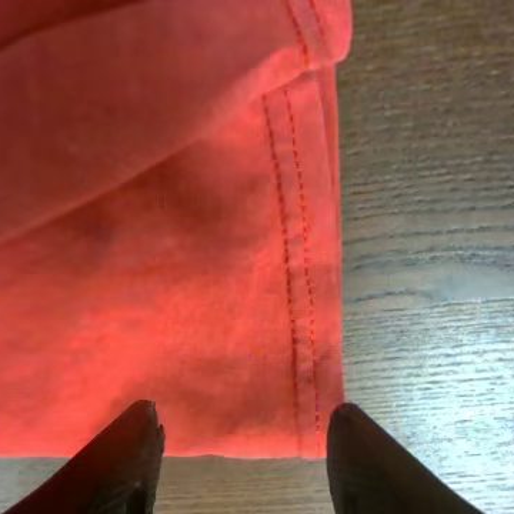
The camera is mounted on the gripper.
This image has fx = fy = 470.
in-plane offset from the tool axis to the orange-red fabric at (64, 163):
49 mm to the left / 41 mm up
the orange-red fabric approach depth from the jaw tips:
54 mm
